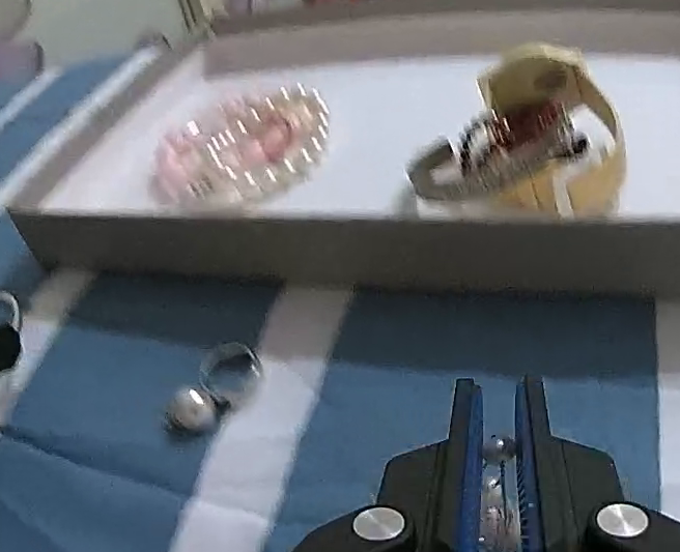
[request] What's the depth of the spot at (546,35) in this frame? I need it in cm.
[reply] 32.5cm
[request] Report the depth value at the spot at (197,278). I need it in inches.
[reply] 10.1in
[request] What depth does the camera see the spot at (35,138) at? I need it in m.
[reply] 0.438m
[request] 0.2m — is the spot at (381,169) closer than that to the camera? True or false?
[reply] false
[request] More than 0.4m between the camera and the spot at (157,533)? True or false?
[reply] false
